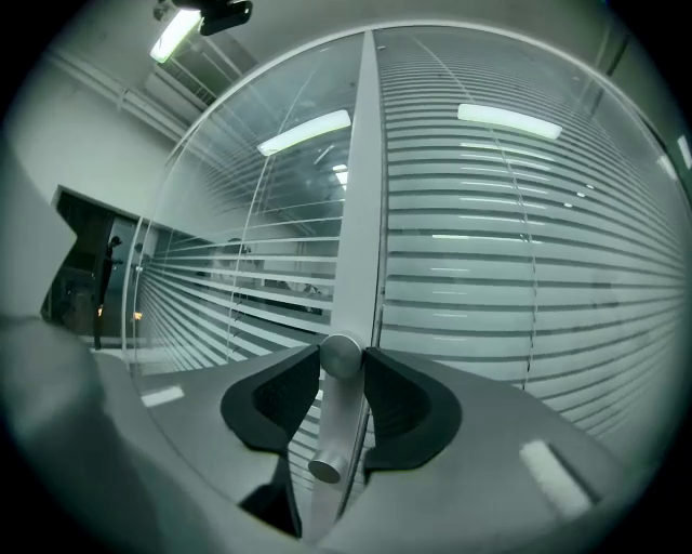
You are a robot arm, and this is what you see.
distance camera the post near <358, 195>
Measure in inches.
5.1 inches
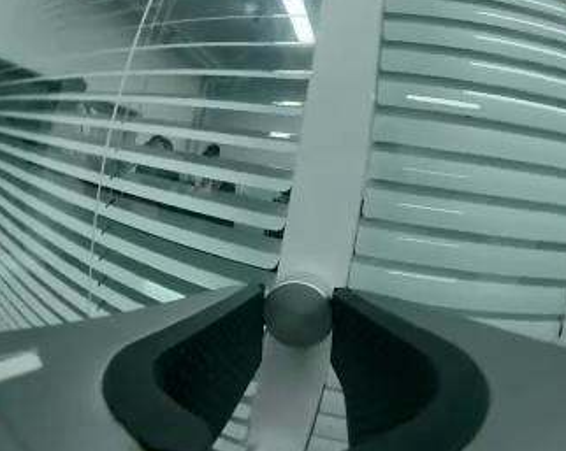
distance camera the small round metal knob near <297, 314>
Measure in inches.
4.9 inches
